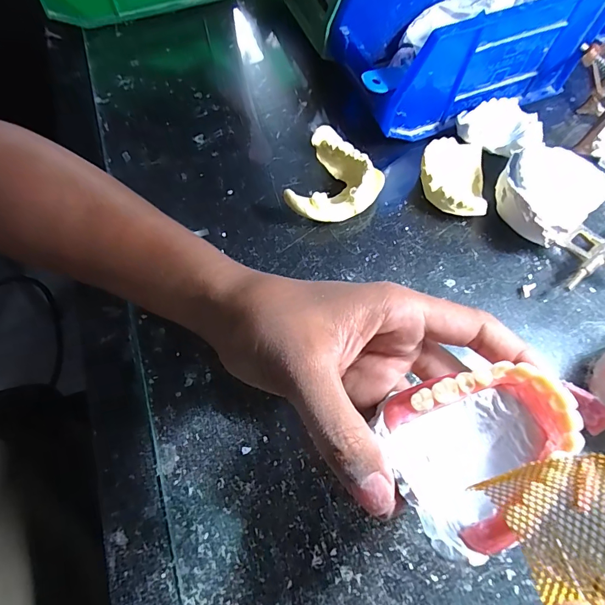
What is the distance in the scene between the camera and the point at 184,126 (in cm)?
32.0

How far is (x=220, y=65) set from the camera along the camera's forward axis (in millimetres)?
371

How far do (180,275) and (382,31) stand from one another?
263 mm

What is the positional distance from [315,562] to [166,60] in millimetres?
422

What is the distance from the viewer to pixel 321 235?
0.923 ft

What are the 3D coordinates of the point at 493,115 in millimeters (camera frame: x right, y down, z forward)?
(140, -137, 293)

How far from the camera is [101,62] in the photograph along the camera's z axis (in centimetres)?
35.6

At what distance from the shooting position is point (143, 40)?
1.215 feet

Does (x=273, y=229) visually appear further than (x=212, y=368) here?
Yes

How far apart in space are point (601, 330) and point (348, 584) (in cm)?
21.4

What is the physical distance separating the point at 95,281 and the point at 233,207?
0.358 feet

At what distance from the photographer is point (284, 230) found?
283mm

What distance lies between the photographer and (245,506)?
215mm

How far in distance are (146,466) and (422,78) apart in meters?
0.293

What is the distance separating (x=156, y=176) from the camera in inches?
11.94

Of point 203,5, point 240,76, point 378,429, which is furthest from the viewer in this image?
point 203,5

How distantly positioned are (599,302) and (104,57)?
0.442 metres

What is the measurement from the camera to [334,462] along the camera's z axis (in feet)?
0.460

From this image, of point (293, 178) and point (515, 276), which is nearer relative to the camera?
point (515, 276)

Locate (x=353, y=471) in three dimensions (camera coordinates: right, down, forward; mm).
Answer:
(18, 59, 140)

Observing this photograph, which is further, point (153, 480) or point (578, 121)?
point (578, 121)

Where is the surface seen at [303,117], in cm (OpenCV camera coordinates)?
(0.1, -14.8, 32.0)

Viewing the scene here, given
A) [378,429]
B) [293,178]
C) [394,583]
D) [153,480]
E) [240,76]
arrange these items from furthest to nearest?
[240,76] > [293,178] > [153,480] > [394,583] > [378,429]
